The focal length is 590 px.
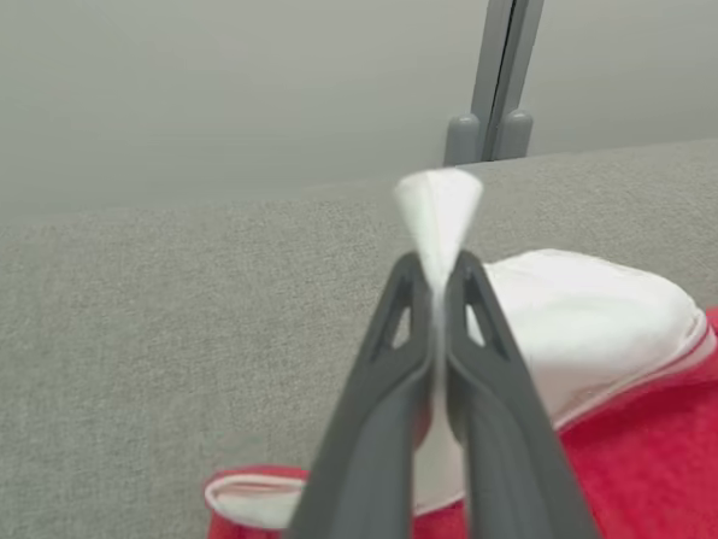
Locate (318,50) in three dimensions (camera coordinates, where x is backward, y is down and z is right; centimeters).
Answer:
(-59.6, -22.1, -4.0)

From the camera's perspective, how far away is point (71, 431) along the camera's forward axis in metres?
0.25

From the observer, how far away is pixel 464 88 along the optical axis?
657mm

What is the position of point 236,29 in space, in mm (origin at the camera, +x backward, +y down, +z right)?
(-569, -228, -115)

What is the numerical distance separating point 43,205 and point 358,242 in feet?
1.53

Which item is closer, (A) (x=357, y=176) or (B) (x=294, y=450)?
(B) (x=294, y=450)

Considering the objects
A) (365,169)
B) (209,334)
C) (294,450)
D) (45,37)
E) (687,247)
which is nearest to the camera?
(294,450)

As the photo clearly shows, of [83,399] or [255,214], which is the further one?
[255,214]

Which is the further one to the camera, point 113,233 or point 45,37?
point 45,37

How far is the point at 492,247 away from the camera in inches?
12.72

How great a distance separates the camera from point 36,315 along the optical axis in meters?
0.30

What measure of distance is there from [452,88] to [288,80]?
0.18 meters

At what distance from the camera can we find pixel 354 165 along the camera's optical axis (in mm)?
699

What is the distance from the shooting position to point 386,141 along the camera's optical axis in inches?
27.00

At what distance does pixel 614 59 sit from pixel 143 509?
0.67m

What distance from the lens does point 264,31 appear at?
57.5cm

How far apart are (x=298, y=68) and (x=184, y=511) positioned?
0.48 m

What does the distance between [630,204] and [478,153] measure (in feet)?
1.21

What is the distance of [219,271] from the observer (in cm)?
31.8

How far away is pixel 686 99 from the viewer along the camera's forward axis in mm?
728

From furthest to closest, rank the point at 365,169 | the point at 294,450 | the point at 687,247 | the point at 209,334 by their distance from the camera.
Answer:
the point at 365,169
the point at 687,247
the point at 209,334
the point at 294,450

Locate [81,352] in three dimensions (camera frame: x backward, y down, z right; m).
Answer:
(-0.282, 0.036, -0.120)

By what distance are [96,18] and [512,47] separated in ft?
1.36
